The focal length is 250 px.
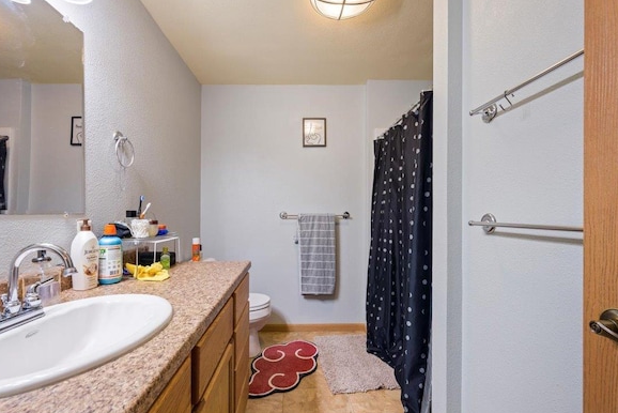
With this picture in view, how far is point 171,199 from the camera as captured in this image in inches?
67.7

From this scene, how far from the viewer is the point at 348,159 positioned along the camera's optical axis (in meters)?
2.36

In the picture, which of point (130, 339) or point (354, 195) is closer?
point (130, 339)

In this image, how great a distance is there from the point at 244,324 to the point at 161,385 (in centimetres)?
83

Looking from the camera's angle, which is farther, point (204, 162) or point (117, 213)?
point (204, 162)

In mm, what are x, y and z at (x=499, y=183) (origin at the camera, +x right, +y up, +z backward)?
(620, 74, -849)

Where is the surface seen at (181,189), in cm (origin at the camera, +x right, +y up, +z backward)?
(-99, 12, -187)

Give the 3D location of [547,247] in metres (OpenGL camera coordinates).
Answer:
(0.63, -0.11, -0.69)

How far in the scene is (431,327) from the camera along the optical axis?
1237mm

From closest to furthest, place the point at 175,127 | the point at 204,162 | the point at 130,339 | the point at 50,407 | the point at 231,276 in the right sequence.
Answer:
the point at 50,407, the point at 130,339, the point at 231,276, the point at 175,127, the point at 204,162

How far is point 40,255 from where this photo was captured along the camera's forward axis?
2.03ft

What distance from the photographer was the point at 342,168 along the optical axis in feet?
7.71

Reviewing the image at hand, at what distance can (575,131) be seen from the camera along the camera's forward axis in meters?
0.62

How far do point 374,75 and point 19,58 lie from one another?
2156mm

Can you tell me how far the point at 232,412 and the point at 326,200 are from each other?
5.57 ft

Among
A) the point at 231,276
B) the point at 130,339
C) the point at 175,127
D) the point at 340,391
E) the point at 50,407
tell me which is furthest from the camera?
the point at 175,127

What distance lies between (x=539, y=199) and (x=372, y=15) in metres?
1.41

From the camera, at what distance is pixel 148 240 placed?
1095mm

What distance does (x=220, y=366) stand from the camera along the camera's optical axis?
806 mm

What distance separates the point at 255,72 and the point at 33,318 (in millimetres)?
2083

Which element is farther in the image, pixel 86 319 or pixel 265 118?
pixel 265 118

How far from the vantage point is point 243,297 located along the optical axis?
1195 mm

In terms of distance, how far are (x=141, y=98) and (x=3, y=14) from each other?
2.11 feet
